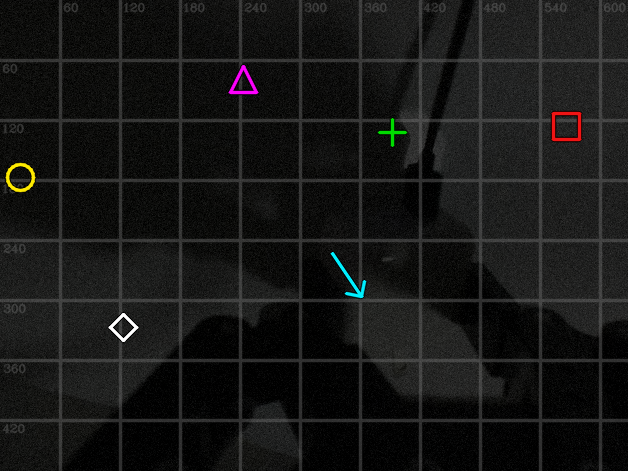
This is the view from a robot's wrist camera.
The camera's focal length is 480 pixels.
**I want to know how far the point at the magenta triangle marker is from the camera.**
13.9 centimeters.

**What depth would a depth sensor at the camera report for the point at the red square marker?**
17.2 centimeters.

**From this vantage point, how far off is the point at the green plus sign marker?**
15.8 centimeters.

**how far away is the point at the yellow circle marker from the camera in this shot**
13.9 centimeters.

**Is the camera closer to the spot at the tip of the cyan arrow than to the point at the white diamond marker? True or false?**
True.

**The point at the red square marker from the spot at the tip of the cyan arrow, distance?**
9.9 centimeters.

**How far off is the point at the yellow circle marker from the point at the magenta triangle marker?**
7.1 centimeters.

